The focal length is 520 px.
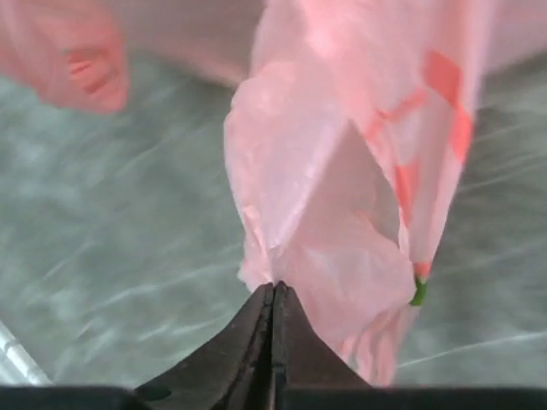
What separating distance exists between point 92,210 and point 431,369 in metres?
0.212

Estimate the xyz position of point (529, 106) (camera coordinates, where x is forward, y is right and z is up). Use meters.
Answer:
(0.217, 0.108, 0.042)

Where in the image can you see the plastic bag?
(317, 201)

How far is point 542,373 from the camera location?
0.233 metres

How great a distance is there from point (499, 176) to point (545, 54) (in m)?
0.053

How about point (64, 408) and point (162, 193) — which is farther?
point (162, 193)

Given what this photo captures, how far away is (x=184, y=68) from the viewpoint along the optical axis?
275 mm

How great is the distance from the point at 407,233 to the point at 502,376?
110 mm

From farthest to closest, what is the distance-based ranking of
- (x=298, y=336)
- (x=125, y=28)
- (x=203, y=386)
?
(x=125, y=28) > (x=298, y=336) > (x=203, y=386)

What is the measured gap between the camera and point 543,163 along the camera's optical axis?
218 mm

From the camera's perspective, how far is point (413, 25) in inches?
7.08

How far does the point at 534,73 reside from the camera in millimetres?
214

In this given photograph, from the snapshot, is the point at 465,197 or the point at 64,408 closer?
the point at 64,408

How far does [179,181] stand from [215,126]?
0.125ft

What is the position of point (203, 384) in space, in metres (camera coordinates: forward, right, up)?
(0.079, -0.011, -0.028)

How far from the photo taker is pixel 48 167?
322 millimetres

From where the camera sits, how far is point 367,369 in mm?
188

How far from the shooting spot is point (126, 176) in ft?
0.988
